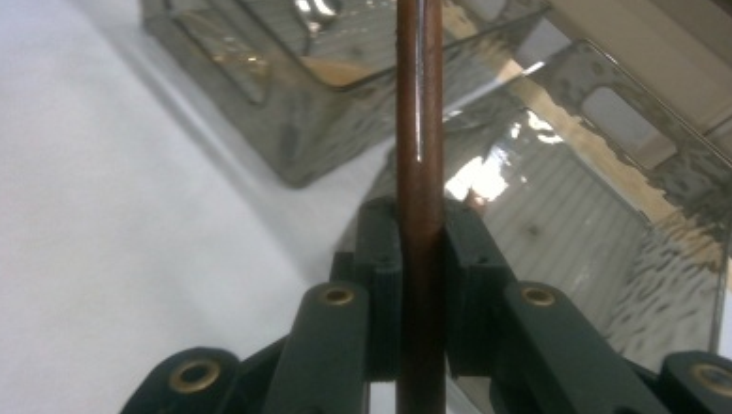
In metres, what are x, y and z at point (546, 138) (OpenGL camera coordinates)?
(0.158, 0.060, -0.352)

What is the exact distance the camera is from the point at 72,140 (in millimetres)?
198

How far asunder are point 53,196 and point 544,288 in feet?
0.661

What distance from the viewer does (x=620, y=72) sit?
312mm

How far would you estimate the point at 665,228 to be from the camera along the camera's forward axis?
31.3cm

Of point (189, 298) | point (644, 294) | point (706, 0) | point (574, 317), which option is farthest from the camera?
point (706, 0)

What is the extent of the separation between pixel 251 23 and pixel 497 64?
0.230 metres

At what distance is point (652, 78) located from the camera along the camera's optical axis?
1302 millimetres

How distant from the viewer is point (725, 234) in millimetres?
238

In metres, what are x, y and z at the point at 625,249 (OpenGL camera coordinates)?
(0.202, -0.033, -0.311)

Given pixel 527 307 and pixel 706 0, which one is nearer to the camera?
pixel 527 307

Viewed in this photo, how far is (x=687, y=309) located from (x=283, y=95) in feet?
0.757

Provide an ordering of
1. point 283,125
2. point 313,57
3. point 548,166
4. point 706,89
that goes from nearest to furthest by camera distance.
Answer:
point 283,125 < point 313,57 < point 548,166 < point 706,89

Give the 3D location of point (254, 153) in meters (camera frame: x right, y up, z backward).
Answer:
(-0.063, 0.030, -0.233)

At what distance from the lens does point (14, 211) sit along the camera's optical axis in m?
0.173

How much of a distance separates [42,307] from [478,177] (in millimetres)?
251

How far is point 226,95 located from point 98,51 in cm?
7.9

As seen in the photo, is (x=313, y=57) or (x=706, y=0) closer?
(x=313, y=57)

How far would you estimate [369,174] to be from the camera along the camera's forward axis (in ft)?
0.840

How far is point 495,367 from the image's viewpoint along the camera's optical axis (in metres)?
0.073

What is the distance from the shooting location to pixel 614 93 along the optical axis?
1.057ft

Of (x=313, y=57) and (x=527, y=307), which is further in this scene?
(x=313, y=57)

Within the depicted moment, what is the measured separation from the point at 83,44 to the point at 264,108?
118 mm
